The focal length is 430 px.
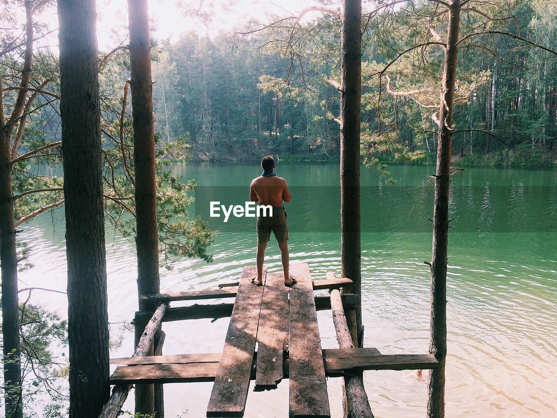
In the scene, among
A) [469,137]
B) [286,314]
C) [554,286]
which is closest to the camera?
[286,314]

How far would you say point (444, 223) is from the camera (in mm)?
5855

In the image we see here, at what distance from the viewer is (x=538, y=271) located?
1217 centimetres

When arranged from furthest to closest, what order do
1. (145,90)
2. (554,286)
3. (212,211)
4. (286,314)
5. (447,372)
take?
1. (212,211)
2. (554,286)
3. (447,372)
4. (145,90)
5. (286,314)

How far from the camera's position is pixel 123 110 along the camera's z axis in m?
5.92

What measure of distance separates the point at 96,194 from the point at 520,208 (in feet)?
69.4

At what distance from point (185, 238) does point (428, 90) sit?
34.7 feet

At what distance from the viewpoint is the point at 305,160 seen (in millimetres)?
53656

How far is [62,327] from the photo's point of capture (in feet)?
23.5

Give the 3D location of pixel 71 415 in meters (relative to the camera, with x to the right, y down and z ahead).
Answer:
(-1.72, 1.72, 3.59)

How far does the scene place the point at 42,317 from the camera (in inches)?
336

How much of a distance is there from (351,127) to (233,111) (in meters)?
56.1

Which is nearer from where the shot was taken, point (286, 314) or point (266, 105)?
point (286, 314)

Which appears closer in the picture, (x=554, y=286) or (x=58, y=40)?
(x=58, y=40)

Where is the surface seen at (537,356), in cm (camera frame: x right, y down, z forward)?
(468, 266, 779)

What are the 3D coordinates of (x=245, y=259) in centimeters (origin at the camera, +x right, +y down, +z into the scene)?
(-106, 164, 1395)

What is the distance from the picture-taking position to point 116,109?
8414 mm

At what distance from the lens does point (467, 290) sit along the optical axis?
1101 cm

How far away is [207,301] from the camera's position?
461 inches

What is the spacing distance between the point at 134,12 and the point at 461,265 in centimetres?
1131

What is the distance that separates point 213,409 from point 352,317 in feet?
11.3

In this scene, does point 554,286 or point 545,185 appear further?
point 545,185

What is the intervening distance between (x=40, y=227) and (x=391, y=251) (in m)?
15.7
